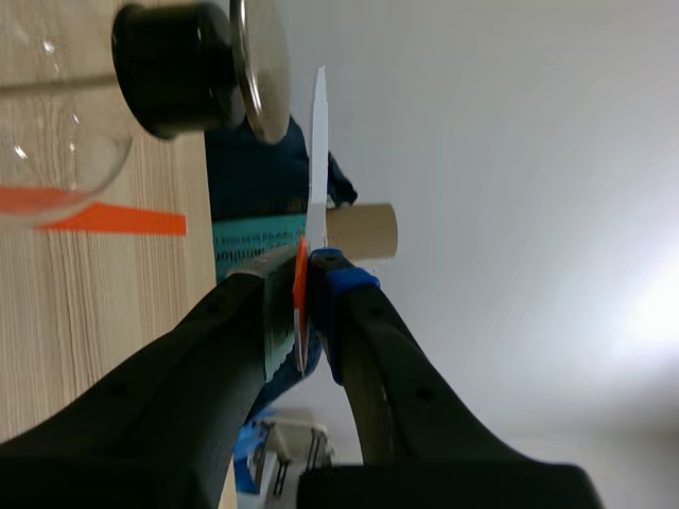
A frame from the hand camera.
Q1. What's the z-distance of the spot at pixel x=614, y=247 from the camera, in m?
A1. Approximately 1.194 meters.

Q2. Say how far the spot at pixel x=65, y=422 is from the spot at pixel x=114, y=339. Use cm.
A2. ~25.2 centimeters

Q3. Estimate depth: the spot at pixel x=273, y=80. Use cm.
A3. Roughly 12.6 centimeters from the viewpoint.

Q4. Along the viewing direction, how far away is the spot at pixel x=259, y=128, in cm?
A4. It's roughly 11.8 centimeters from the lens.

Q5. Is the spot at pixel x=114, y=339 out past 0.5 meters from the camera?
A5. No

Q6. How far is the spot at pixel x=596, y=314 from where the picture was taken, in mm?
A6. The spot at pixel x=596, y=314 sits about 1427 millimeters away.

